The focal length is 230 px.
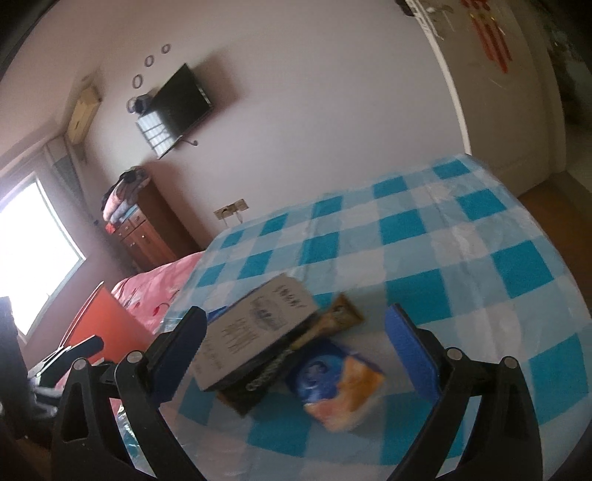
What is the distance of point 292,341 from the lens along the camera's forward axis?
185 mm

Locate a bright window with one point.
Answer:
(29, 241)

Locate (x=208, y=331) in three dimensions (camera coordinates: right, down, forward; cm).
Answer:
(-8.6, 8.4, 19.7)

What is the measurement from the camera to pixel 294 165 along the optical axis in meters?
1.42

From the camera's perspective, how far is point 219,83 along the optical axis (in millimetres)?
1131

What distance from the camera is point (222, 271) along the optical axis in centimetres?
39.8

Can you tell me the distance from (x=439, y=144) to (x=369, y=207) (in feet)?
3.84

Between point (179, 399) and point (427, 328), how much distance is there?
0.28 meters

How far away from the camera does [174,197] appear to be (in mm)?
1859

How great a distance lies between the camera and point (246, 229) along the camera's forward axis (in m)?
0.49

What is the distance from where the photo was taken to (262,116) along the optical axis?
1.25m

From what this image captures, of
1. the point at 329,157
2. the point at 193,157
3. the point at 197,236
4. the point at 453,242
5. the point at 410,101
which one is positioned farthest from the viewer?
the point at 197,236

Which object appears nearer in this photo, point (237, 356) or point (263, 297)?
point (237, 356)

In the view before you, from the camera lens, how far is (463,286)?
160 mm

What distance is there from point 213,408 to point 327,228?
28.6cm

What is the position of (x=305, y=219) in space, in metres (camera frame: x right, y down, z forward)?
(0.014, -0.044, 0.396)

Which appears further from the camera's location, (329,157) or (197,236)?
(197,236)

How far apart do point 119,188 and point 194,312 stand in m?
2.07

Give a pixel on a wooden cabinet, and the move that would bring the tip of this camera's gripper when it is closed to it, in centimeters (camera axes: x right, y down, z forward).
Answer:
(147,229), offset (-139.8, -17.6, 166.1)
